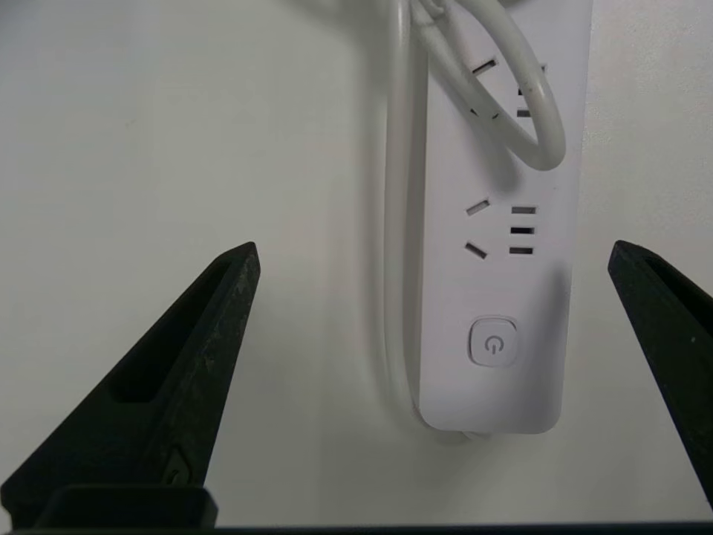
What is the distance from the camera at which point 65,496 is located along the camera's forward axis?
0.061 m

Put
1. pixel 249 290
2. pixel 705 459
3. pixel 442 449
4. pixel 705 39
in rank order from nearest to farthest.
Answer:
1. pixel 705 459
2. pixel 249 290
3. pixel 705 39
4. pixel 442 449

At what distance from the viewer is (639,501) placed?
0.185 m

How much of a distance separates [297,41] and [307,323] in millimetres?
110

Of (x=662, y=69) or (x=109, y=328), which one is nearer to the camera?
(x=662, y=69)

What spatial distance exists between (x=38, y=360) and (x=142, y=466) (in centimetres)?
19.5

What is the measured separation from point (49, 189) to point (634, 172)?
0.235 meters

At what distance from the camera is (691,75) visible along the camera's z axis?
0.159 m

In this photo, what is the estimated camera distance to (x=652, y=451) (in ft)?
0.596

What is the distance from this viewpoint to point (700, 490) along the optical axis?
0.594 ft

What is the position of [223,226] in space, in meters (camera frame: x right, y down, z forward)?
(-0.053, -0.017, 0.200)

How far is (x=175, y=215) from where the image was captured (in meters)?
0.203

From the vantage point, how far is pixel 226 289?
109mm

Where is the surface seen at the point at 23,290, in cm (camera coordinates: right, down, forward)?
(-14.6, 1.0, 22.2)

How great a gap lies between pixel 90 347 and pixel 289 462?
0.101 meters

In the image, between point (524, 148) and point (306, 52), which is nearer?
point (524, 148)

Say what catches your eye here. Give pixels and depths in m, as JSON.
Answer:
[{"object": "table", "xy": [146, 186], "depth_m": 0.203}]

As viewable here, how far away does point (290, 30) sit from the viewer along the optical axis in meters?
0.182
